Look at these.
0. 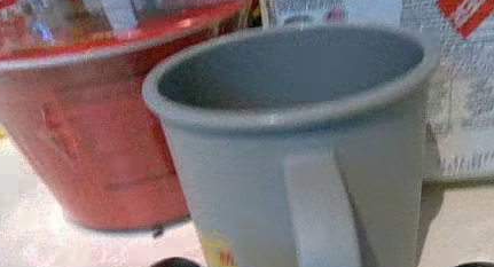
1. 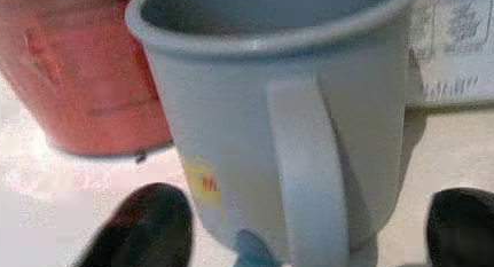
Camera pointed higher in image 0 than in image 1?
Yes.
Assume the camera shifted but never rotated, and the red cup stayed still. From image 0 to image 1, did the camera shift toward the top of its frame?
No.
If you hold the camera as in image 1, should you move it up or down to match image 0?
Up.
